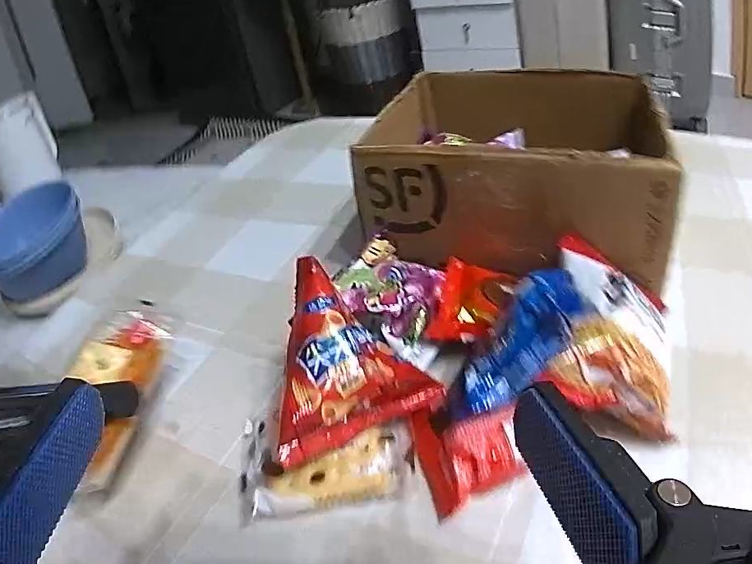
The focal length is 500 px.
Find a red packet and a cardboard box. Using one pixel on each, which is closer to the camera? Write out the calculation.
Red packet: pixel (346, 386), depth ~ 22.5 cm
Cardboard box: pixel (496, 208), depth ~ 26.6 cm
Compare the depths: 22.5 < 26.6
Answer: red packet
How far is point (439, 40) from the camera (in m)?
1.58
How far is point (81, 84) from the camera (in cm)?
265.1
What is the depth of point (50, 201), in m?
0.59
